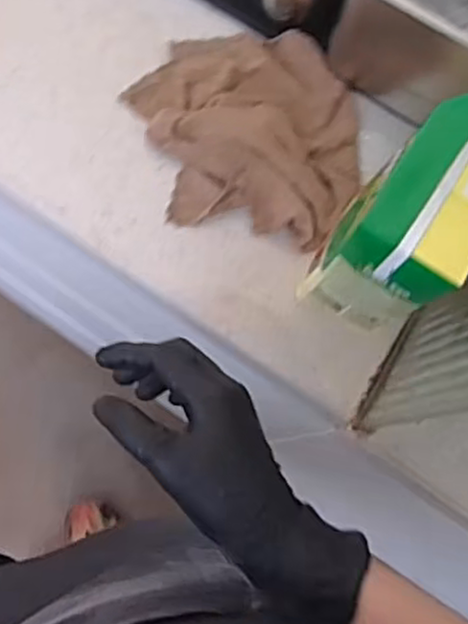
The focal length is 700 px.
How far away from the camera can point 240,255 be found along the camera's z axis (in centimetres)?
54.4

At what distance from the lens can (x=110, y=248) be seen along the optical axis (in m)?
0.536

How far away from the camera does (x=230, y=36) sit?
580 mm

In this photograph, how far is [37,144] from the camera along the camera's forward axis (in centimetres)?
54.1

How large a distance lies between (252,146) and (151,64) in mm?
120

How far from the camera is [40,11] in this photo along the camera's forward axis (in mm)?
568

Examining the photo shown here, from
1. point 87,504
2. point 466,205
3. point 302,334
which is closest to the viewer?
point 466,205

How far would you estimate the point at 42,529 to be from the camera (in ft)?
3.849

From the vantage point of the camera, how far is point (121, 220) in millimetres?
543

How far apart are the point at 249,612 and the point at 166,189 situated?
0.994 ft

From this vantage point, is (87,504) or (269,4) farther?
(87,504)

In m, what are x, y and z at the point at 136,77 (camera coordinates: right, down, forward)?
(-0.082, -0.200, 0.565)

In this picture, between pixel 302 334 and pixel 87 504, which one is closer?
pixel 302 334

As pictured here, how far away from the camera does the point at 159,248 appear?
21.34 inches

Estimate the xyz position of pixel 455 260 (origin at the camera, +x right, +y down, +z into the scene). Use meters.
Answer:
(0.121, -0.031, 0.401)

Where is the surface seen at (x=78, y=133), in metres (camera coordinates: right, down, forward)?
(-0.128, -0.147, 0.549)

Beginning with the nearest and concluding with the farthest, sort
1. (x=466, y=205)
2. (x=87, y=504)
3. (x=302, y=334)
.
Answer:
1. (x=466, y=205)
2. (x=302, y=334)
3. (x=87, y=504)

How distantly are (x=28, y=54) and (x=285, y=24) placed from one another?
223 millimetres

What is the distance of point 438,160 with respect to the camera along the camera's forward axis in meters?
0.403

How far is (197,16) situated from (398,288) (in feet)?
1.039

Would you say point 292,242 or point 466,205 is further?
point 292,242

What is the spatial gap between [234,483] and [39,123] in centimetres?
33.5

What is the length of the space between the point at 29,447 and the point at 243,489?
3.034ft
